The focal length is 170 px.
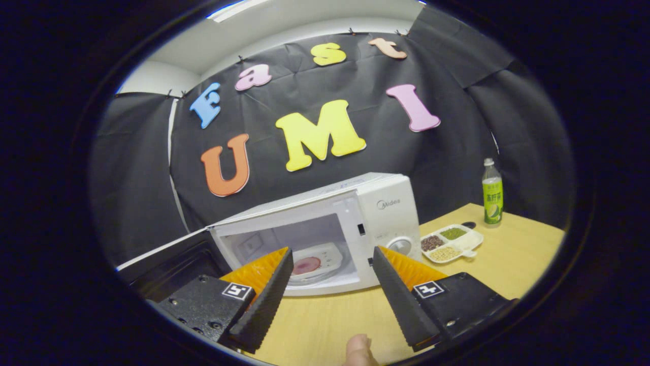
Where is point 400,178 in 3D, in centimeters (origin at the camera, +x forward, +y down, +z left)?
(22.3, -1.3, -10.8)

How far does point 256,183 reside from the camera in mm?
700

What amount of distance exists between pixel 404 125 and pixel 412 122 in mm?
44

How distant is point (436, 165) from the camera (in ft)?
1.958

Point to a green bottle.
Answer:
(491, 193)

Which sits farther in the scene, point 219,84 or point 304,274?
point 219,84

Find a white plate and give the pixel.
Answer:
(330, 254)

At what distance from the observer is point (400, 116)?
613mm

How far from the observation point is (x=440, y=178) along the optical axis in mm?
596

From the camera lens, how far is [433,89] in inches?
22.21

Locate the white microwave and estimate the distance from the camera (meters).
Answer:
(386,213), 0.222 meters

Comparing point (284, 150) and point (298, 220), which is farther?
point (284, 150)

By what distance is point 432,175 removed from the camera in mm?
602

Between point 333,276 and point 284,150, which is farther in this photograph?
point 284,150

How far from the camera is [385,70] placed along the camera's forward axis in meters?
0.611

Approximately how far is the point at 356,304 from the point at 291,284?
159 millimetres

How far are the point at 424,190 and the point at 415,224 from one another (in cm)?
48.3

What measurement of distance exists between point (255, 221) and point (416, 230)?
0.918 ft

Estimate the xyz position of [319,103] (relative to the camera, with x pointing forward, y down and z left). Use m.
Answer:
(0.670, -0.437, 0.038)

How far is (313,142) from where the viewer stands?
0.672m
